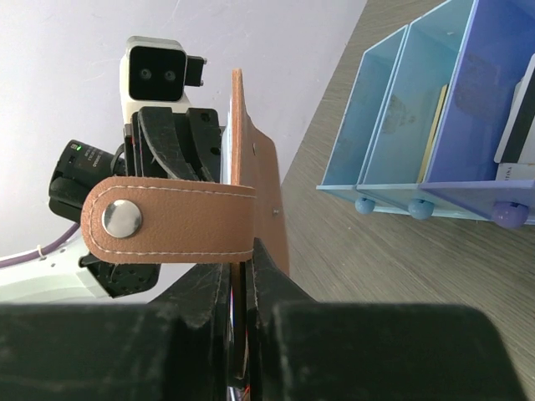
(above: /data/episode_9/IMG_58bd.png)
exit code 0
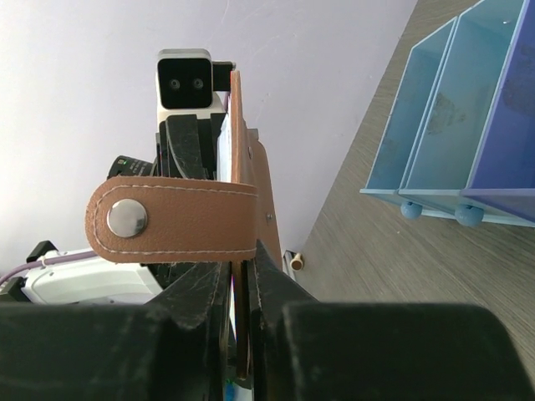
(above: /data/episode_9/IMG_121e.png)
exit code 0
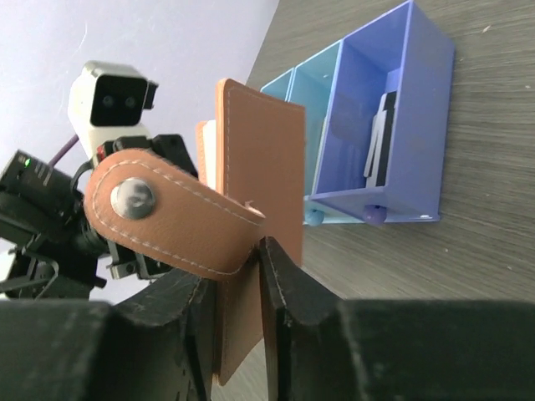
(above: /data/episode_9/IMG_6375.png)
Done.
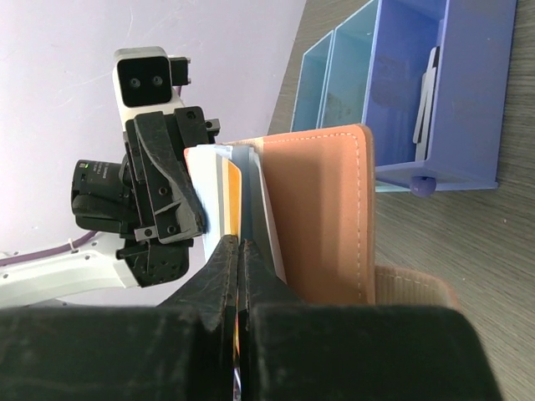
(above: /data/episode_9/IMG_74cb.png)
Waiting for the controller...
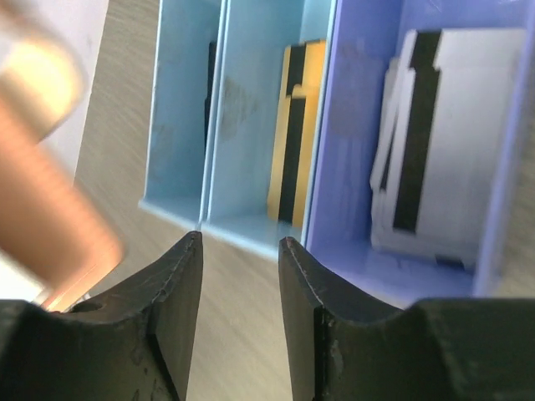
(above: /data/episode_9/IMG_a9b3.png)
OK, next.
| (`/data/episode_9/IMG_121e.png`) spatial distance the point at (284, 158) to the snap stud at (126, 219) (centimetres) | 67.4 |
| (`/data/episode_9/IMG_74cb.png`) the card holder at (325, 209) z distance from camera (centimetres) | 12.3 |
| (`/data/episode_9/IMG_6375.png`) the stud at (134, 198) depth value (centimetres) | 8.0 |
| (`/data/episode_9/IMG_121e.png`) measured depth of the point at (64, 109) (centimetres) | 67.8 |
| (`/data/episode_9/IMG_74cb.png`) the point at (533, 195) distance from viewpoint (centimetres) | 25.0 |
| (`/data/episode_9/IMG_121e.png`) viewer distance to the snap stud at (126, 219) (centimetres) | 7.8 |
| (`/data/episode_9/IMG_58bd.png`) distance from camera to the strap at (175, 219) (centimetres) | 8.5 |
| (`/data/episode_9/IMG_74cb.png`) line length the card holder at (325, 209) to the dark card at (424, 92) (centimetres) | 25.7 |
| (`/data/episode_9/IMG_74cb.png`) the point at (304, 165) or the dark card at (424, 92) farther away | dark card at (424, 92) |
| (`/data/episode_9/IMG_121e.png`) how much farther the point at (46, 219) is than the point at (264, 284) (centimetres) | 66.0 |
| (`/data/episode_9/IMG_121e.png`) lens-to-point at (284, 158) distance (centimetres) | 74.3 |
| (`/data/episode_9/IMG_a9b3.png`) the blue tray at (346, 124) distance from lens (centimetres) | 18.4 |
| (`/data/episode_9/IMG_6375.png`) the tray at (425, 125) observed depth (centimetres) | 29.2 |
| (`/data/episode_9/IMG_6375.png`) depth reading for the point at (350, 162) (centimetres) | 34.2 |
